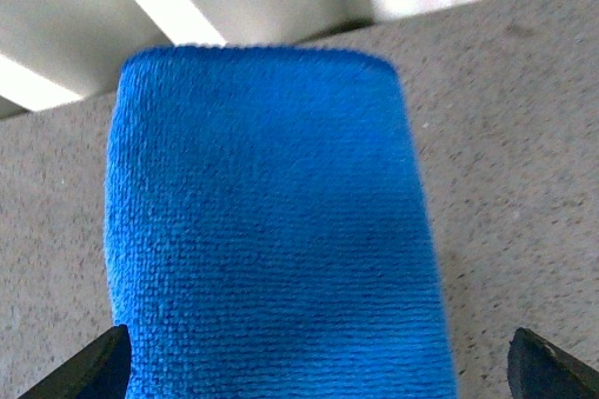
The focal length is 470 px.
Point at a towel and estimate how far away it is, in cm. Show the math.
Location: (273, 311)
Opposite edges: (109, 295), (438, 279)
Size in pixels = sqrt((438 - 109)^2 + (295 - 279)^2) = 329 px
True size: about 10.2 cm
Depth = focal length * true size / size in pixels = 470 * 10.2 / 329 = 14.6 cm
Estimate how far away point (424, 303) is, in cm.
14.7
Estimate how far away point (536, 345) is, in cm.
9.3
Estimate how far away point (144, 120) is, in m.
0.144
